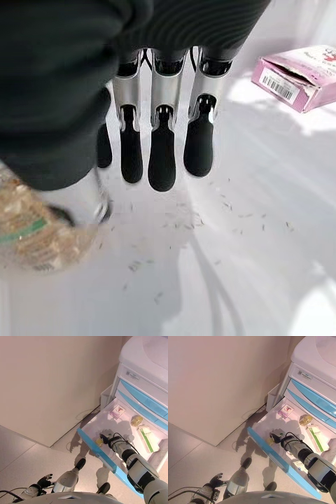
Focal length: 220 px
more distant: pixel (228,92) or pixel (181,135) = Pixel (228,92)
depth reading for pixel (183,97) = 22 centimetres
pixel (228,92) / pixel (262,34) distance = 6 centimetres
